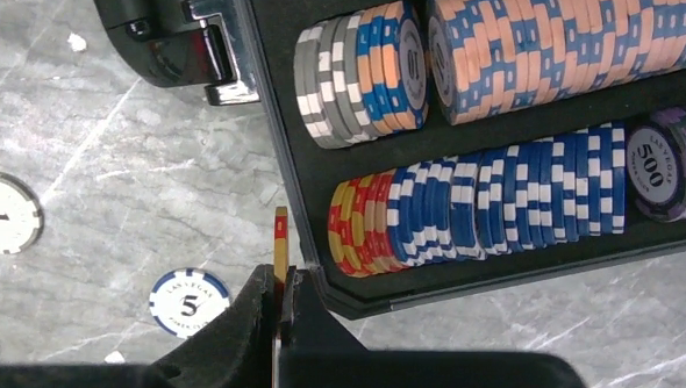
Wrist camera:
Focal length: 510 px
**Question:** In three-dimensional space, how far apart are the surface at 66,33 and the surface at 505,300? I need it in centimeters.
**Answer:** 23.3cm.

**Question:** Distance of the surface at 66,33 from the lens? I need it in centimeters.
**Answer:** 19.7cm.

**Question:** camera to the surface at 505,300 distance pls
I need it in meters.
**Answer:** 0.257m.

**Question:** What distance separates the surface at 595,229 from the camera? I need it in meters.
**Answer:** 0.173m.

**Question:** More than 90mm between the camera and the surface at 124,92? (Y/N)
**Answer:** Y.

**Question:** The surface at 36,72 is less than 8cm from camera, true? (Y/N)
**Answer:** N.

